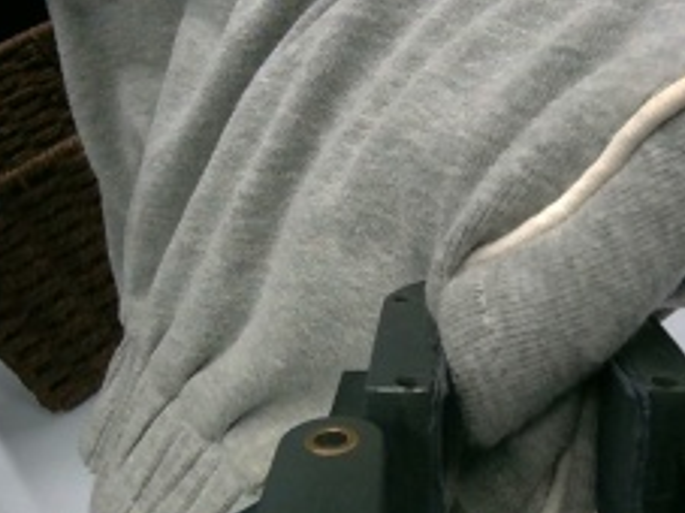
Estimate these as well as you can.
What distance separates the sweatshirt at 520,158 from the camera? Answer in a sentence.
Seen from the camera, the sweatshirt at 520,158 lies at a depth of 8.4 cm.
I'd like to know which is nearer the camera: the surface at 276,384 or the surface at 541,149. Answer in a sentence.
In the depth comparison of the surface at 276,384 and the surface at 541,149, the closer one is the surface at 541,149.
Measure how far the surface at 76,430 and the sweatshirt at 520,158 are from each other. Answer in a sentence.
The 3D distance between the surface at 76,430 and the sweatshirt at 520,158 comes to 33.5 cm.
